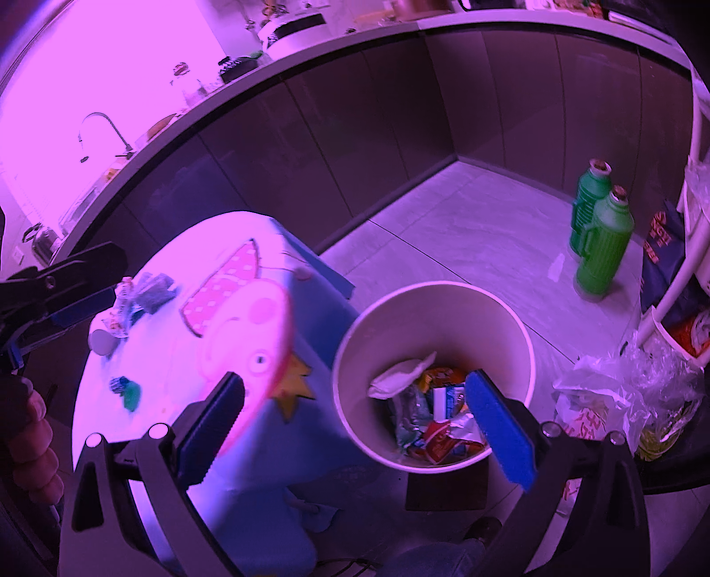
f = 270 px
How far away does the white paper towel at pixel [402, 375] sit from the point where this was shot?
Approximately 13.6 in.
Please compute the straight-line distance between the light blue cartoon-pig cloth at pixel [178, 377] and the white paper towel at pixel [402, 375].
Approximately 10.6 in.
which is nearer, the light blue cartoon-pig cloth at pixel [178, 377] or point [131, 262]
The light blue cartoon-pig cloth at pixel [178, 377].
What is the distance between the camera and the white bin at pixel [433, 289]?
Approximately 11.6 in.
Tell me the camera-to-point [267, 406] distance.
Approximately 6.7 in.
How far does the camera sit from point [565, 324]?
Approximately 24.4 in.
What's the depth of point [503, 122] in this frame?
Approximately 33.6 in.
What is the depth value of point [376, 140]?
Approximately 39.4 in.
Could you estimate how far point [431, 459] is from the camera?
Approximately 11.3 in.
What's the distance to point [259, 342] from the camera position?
Approximately 7.9 in.
